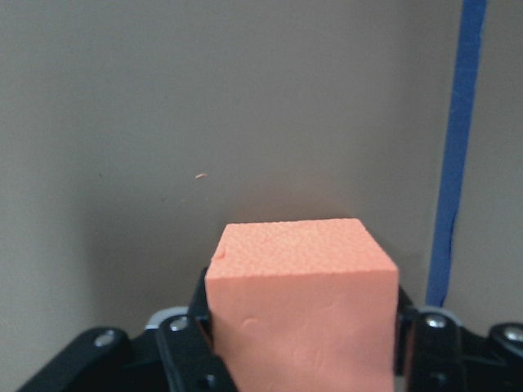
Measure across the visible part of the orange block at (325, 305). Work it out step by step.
True span: about 5.7 cm
Endpoints: (208, 305), (395, 305)
Span in the image = 395 - 208 = 187 px
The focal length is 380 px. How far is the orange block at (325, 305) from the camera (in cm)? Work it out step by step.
Distance from the camera = focal length * true span / span in the image = 380 * 5.7 / 187 = 11.6 cm
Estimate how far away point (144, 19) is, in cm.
15.2
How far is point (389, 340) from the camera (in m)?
0.116
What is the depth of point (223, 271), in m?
0.118
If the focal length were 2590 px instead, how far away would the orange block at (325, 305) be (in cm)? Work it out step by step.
Distance from the camera = focal length * true span / span in the image = 2590 * 5.7 / 187 = 78.9 cm
